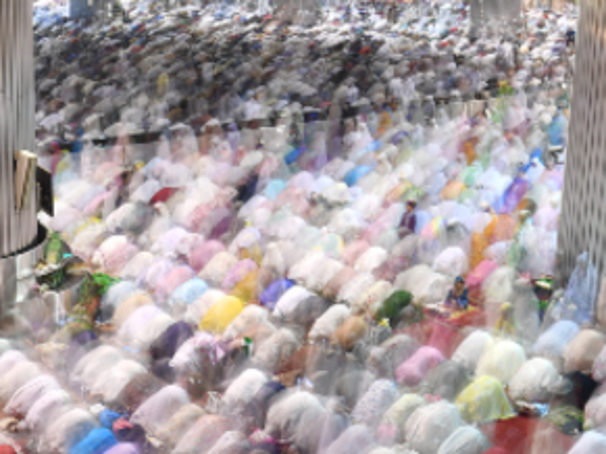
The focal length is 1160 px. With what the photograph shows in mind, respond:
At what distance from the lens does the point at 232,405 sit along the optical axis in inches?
331

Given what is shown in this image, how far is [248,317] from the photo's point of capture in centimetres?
961

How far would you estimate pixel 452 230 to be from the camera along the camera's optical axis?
12.1 metres

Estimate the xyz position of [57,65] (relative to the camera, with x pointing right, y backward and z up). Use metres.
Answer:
(-4.60, -21.41, 3.02)

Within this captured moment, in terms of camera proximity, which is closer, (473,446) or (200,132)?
(473,446)

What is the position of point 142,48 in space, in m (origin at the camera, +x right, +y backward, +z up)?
(-3.15, -22.57, 3.50)

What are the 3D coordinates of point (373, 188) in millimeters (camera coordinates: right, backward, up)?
(843, -14028, 467)

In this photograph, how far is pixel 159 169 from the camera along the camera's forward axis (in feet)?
46.2

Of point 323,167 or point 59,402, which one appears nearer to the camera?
point 59,402

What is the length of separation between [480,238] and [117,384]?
4.91 meters

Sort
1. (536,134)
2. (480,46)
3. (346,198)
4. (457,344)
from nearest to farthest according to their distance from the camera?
(457,344) < (346,198) < (536,134) < (480,46)

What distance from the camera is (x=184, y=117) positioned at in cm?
1833

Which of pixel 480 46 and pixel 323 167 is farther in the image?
pixel 480 46

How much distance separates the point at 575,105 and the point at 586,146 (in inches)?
15.8

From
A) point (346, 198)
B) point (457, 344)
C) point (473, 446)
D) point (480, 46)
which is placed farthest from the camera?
point (480, 46)

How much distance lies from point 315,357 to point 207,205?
3.93m

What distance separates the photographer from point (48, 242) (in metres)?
10.9

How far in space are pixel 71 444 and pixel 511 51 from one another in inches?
718

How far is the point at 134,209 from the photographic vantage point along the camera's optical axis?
489 inches

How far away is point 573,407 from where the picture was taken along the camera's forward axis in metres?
8.69

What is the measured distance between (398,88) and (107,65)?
5418mm

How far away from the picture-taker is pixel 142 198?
43.5ft

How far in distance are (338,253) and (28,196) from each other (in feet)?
11.2
